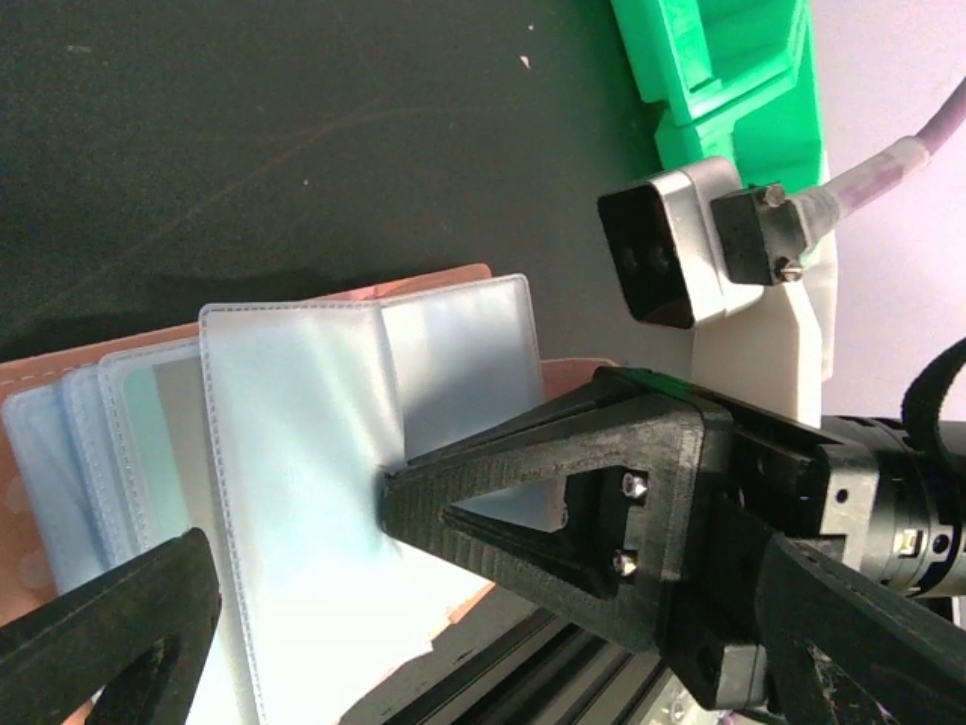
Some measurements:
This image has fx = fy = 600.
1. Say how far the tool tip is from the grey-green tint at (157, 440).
0.064 m
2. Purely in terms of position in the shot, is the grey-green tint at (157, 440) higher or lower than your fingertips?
higher
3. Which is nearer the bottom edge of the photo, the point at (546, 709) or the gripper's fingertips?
the point at (546, 709)
